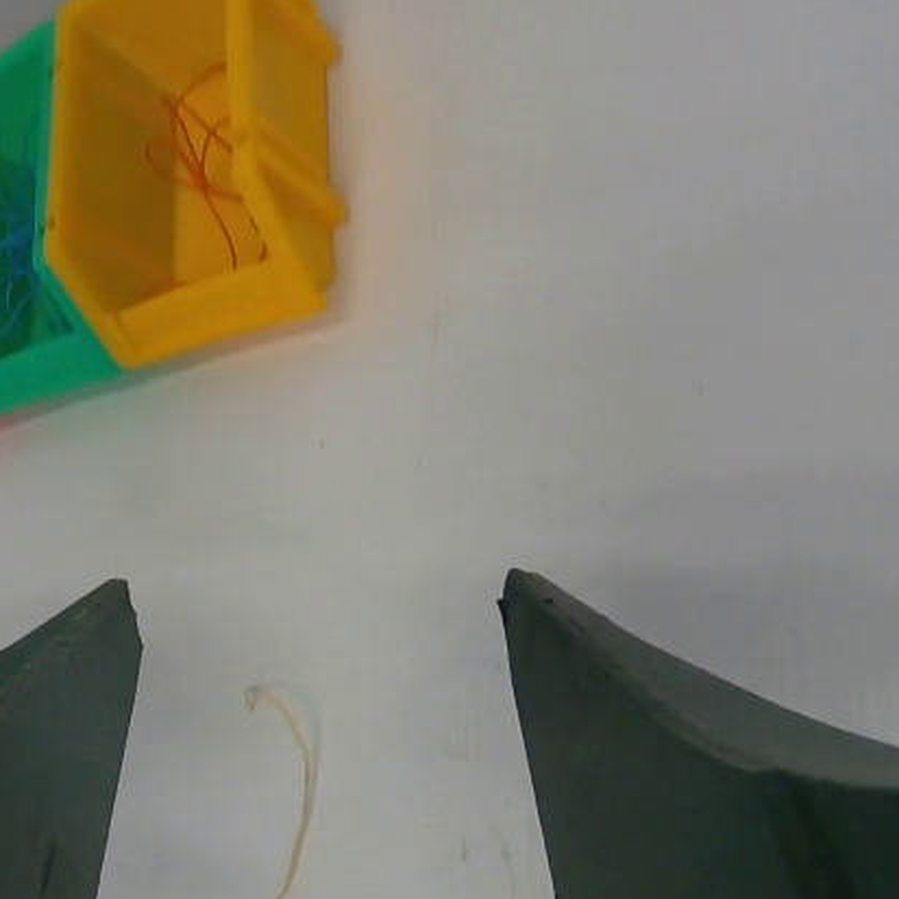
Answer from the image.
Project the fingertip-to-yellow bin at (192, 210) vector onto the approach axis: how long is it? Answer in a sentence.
Along the gripper's pointing direction, the yellow bin lies ahead of the fingertips by 32.1 centimetres.
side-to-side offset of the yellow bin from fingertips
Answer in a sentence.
The side-to-side move that centers the gripper on the yellow bin is 7.1 centimetres left.
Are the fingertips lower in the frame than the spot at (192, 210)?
Yes.
